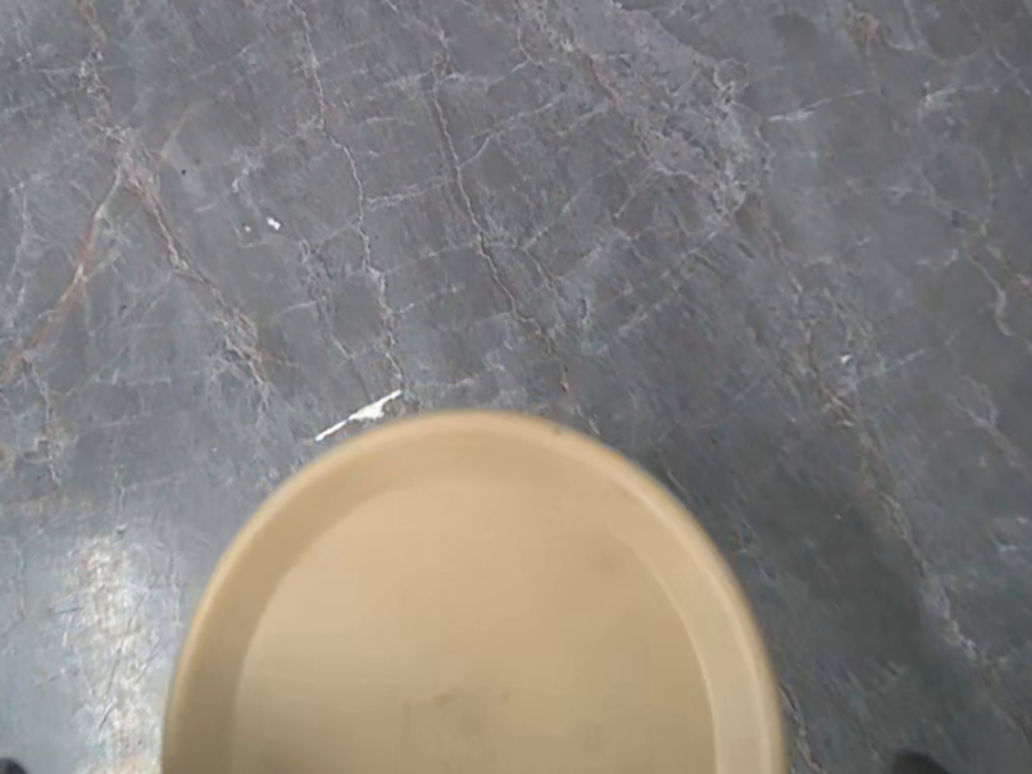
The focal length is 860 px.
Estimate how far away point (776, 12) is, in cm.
26.1
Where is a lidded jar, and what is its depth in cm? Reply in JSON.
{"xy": [471, 743], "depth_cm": 11.0}
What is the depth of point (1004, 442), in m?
0.225
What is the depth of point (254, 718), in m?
0.113
